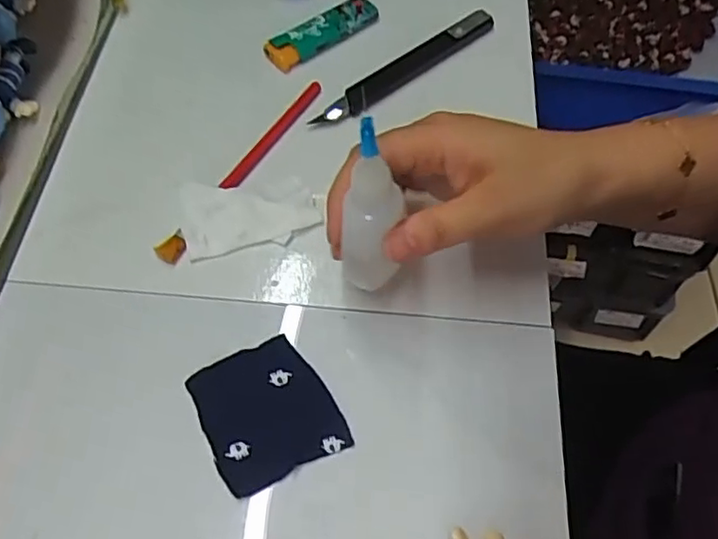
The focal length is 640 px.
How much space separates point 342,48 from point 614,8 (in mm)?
855

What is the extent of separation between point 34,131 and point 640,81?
73.5 centimetres

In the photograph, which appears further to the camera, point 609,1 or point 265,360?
point 609,1

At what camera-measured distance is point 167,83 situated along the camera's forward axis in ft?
1.304

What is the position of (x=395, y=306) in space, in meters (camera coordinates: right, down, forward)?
(0.018, 0.018, 0.314)

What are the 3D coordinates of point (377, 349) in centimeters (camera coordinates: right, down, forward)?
(0.9, 3.8, 30.4)

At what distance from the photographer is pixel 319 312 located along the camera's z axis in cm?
31.5

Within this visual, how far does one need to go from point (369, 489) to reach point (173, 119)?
0.249 metres

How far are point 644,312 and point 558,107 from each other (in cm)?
43.7

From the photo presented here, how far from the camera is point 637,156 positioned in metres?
0.285

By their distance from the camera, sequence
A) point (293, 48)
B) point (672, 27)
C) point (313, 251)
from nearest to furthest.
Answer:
point (313, 251), point (293, 48), point (672, 27)

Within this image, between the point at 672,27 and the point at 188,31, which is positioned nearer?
the point at 188,31

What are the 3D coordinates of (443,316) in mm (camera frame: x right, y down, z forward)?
(42, 23, 314)

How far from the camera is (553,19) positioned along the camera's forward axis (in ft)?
3.463

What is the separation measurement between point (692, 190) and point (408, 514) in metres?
0.195

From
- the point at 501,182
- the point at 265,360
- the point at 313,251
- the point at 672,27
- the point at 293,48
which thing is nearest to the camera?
the point at 501,182

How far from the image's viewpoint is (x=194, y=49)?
1.333 feet

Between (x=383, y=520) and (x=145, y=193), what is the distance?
0.218 metres

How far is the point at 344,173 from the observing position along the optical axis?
0.267 meters

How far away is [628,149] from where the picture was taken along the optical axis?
0.950 ft

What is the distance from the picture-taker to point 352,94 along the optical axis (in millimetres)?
382

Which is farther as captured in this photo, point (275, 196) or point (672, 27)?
point (672, 27)

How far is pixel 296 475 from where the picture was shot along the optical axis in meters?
0.273
